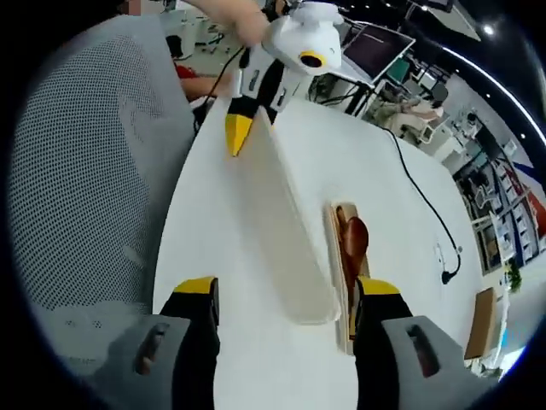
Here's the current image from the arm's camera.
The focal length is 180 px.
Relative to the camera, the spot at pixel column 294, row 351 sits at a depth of 6.5 in.
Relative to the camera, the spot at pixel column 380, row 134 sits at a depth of 20.8 in.
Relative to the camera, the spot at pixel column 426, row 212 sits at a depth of 15.6 in.
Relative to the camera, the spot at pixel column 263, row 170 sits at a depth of 6.6 in.
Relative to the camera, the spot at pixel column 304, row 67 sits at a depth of 6.3 in.
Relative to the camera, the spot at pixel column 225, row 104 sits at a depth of 14.6 in.
